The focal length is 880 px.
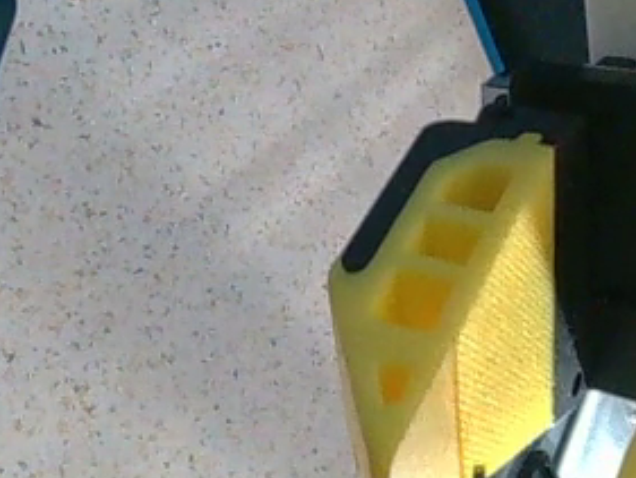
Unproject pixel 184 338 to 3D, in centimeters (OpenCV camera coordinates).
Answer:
(-5.4, 4.2, 38.0)

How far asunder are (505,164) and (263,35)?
0.335 meters

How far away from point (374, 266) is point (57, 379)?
224 mm

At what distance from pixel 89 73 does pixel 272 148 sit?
10.7 centimetres

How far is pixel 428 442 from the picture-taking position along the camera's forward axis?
0.397ft

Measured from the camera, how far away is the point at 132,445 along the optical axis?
350mm

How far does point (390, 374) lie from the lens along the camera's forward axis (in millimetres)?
122

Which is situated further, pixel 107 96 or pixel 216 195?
pixel 216 195

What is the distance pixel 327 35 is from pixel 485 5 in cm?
23.7

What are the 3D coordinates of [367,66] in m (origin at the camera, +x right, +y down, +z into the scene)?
(0.031, -0.103, 0.533)

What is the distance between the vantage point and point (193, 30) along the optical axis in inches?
16.57

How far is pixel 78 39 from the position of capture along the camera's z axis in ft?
1.207

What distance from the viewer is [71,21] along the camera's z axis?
14.44 inches

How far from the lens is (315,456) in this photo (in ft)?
1.410

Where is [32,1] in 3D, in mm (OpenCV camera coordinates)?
(-107, -90, 354)

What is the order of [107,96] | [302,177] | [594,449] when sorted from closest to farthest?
1. [107,96]
2. [302,177]
3. [594,449]

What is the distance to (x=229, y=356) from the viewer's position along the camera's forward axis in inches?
15.70

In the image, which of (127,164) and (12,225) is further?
(127,164)

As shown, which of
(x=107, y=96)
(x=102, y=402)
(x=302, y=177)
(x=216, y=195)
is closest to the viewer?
(x=102, y=402)

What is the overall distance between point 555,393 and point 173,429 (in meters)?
0.233

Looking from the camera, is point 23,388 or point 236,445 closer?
point 23,388

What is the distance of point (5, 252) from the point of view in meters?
0.326

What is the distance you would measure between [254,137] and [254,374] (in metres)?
0.115
